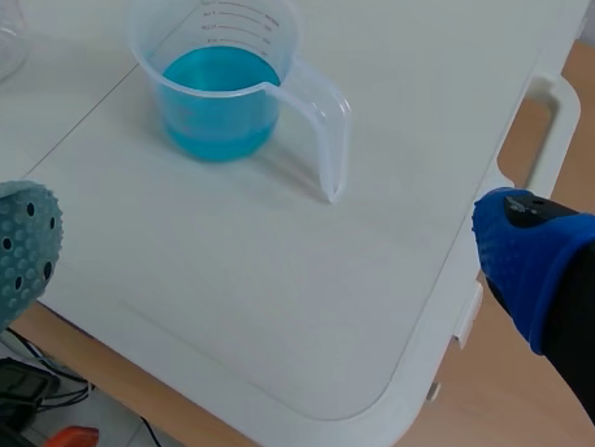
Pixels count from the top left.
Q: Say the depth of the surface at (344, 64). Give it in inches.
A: 14.6 inches
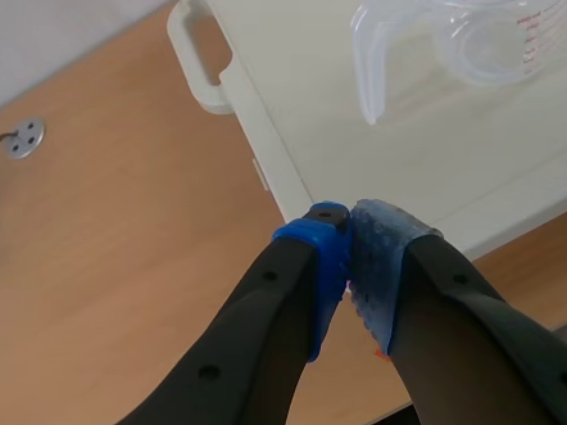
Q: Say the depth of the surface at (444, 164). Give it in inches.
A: 11.9 inches
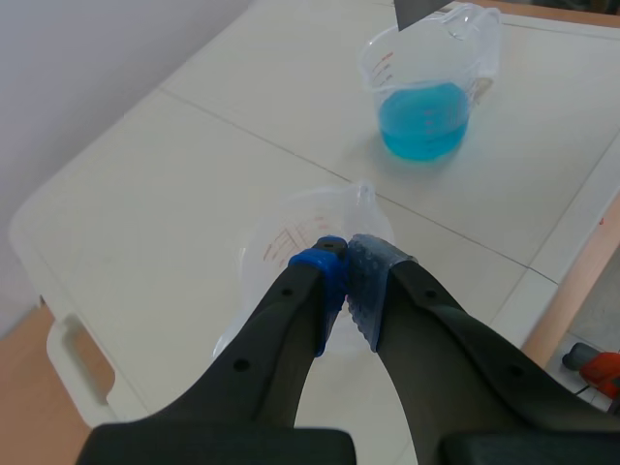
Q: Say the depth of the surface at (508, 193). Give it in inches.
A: 11.7 inches
